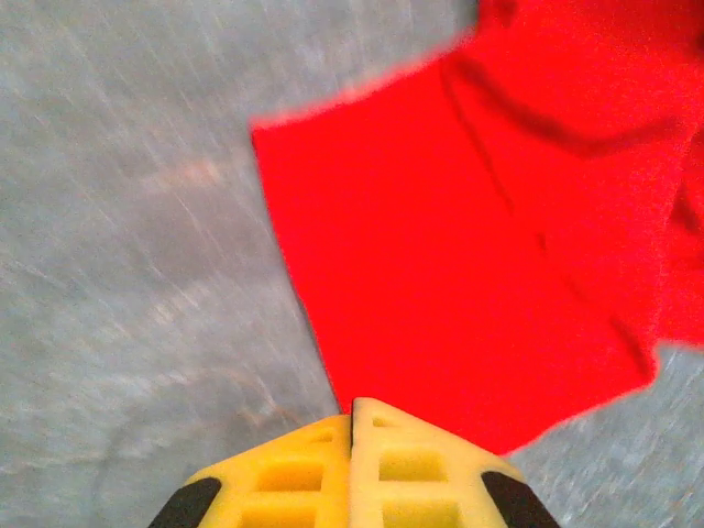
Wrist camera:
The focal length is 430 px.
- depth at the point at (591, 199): 20 centimeters
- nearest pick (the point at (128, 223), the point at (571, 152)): the point at (128, 223)
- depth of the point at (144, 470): 15 centimeters
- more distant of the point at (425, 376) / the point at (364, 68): the point at (364, 68)
